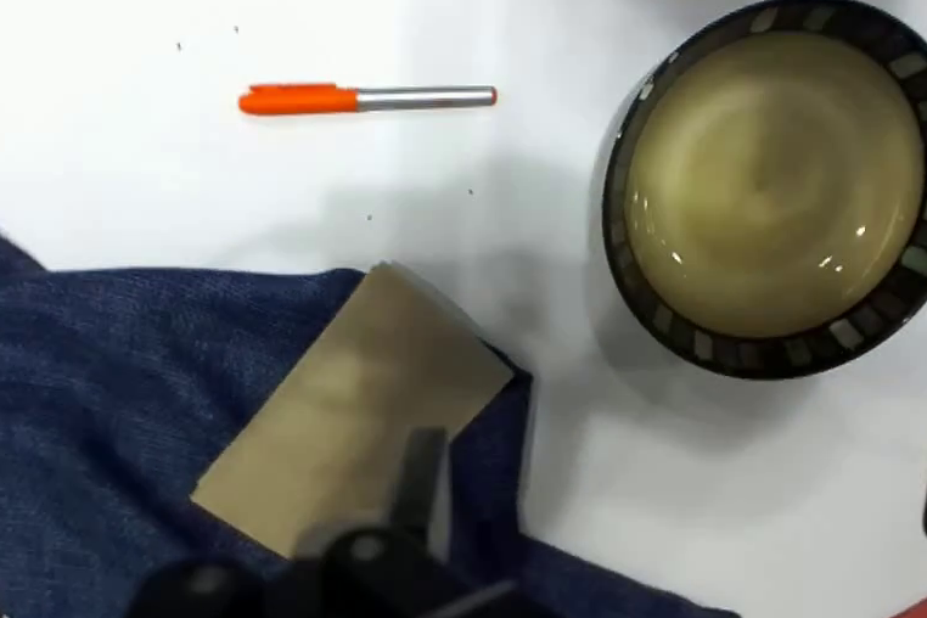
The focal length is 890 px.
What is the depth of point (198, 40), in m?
0.473
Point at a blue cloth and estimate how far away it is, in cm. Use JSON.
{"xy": [73, 369], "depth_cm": 50.6}
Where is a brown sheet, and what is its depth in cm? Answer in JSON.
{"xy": [358, 404], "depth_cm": 51.3}
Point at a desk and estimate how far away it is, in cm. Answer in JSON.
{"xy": [60, 5], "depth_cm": 46.2}
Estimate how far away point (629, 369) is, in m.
0.556
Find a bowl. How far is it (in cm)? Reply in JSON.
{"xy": [788, 185], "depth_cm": 51.3}
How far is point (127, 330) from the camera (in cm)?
50.3
